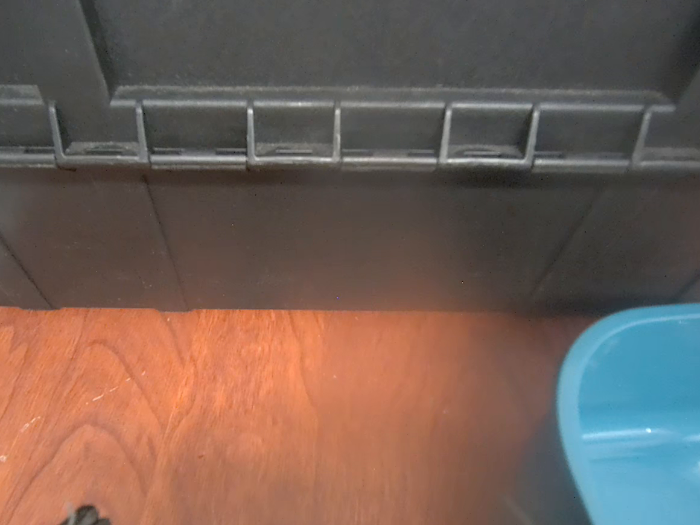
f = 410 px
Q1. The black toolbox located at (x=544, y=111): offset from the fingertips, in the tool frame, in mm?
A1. right by 68; up by 76; forward by 61

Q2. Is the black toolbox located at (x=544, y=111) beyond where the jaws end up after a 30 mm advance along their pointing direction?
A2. Yes

